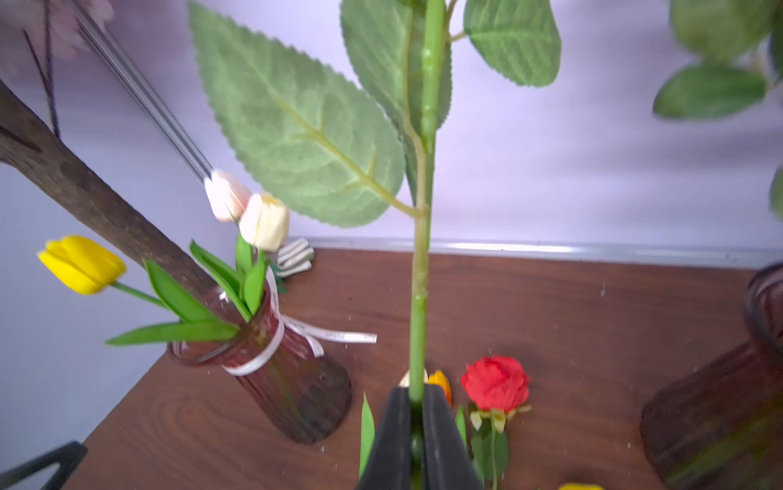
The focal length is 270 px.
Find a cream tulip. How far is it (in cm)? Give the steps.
Location: (267, 215)
Edge pixels: (244, 212), (288, 232)
Apparent size = √((288 − 244)² + (232 − 212)²) = 48 px
Physical size ≈ 3.8 cm
Depth = focal length × physical size ÷ apparent size = 270 × 3.8 ÷ 48 = 21.4 cm
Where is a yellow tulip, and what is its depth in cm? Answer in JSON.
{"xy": [80, 262], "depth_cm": 22.1}
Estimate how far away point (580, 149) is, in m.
0.37
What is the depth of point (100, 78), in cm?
51.3
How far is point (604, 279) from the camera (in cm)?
45.3
